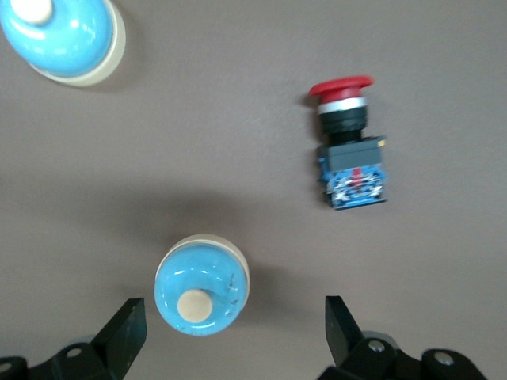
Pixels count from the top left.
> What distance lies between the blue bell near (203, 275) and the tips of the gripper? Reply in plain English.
From the end effector fingertips to the blue bell near (203, 275) it is 0.03 meters.
